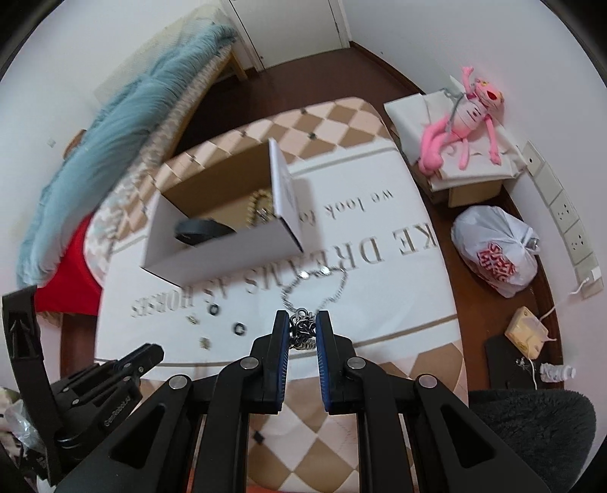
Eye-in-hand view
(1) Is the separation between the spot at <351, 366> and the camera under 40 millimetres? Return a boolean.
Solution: False
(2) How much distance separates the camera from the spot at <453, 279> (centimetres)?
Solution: About 59.1 centimetres
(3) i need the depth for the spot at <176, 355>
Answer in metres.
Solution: About 0.248 metres
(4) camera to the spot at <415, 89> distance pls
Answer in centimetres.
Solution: About 91.6 centimetres
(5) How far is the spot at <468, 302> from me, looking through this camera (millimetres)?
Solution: About 550 millimetres
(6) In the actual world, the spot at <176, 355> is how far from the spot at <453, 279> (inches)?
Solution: About 27.8 inches
